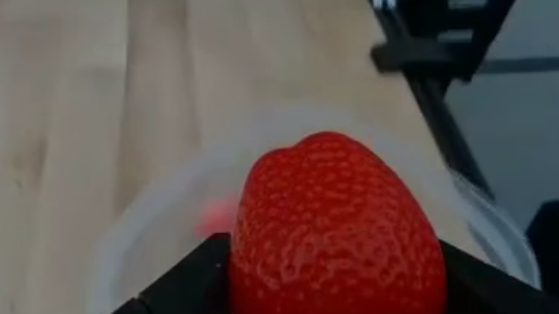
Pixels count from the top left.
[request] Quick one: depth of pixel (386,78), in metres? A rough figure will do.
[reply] 0.37 m
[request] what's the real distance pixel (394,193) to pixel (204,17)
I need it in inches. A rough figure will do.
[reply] 14 in
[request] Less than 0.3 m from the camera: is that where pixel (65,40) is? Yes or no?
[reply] no
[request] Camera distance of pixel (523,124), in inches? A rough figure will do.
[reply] 61 in
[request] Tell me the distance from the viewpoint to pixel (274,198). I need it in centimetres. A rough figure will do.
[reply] 9 cm
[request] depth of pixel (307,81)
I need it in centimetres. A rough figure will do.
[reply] 36 cm
